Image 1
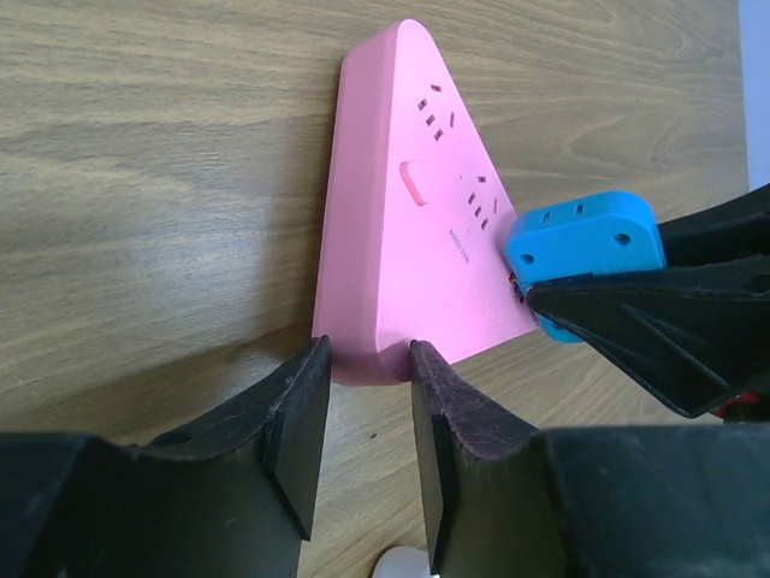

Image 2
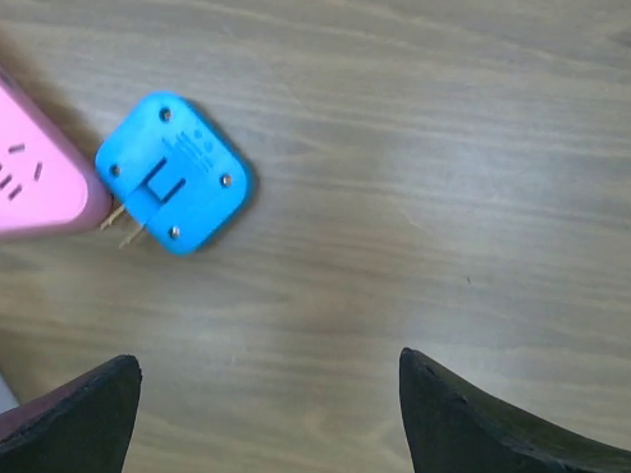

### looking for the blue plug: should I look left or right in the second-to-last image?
Right.

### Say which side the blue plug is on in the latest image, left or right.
Left.

